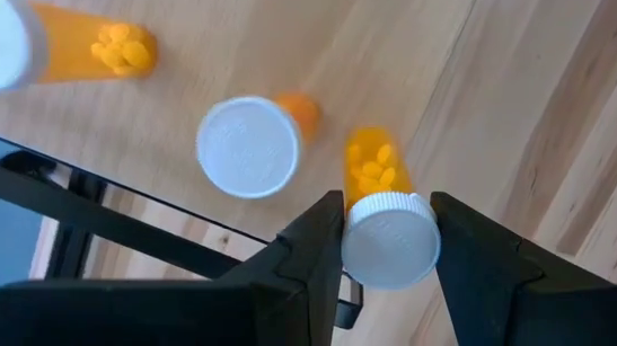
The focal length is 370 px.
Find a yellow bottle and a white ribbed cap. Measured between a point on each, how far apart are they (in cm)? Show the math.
Yellow bottle: pixel (62, 45), depth ≈ 10.0 cm
White ribbed cap: pixel (23, 53), depth ≈ 8.9 cm
Offset in the image plane ≈ 0.5 cm
Depth offset = 10.0 - 8.9 = 1.1 cm
Straight-line distance = √(offset in the image plane² + depth offset²) = √(0.5² + 1.1²) = 1.2 cm
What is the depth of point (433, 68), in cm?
14.7
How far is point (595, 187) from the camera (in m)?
0.310
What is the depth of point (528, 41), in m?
0.285
